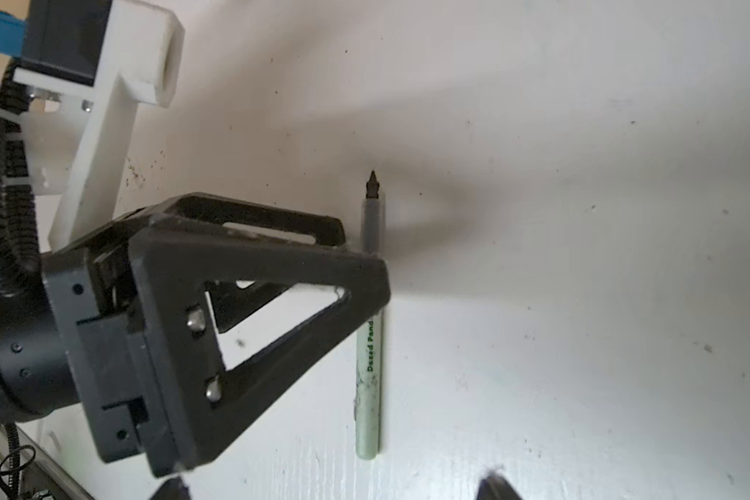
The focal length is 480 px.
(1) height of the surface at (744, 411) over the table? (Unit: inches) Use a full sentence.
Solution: Relative to the table, the height of the surface at (744, 411) is 0.0 in.
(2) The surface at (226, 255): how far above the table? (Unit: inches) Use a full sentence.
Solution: The surface at (226, 255) is 4.0 in above the table.
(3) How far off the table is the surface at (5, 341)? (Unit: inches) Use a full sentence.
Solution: The surface at (5, 341) is 5.5 in above the table.
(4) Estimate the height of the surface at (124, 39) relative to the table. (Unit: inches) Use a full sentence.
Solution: Measured up from the table, the surface at (124, 39) is at 4.8 in.
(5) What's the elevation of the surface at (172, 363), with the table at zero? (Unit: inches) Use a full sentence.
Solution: The surface at (172, 363) is 4.5 in above the table.
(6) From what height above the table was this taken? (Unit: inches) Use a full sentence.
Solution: The lens's height over the table is 7.1 in.
